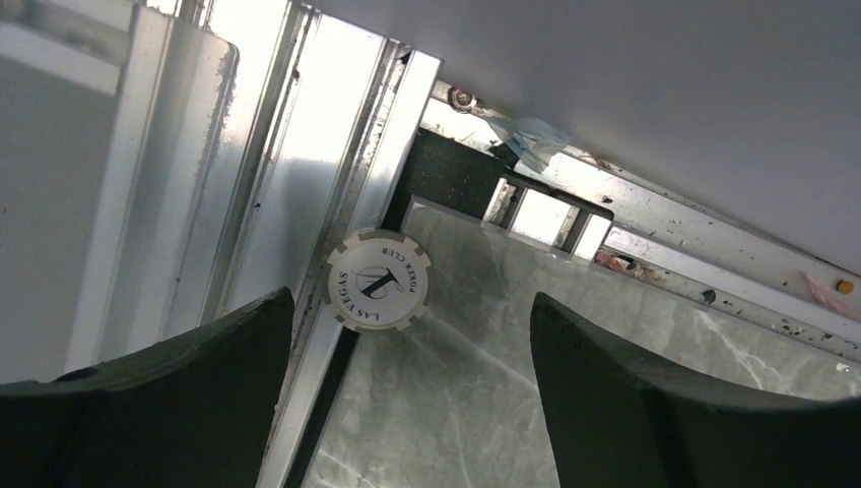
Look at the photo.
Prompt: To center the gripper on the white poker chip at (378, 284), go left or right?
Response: left

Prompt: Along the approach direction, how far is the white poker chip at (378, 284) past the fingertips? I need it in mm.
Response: 9mm

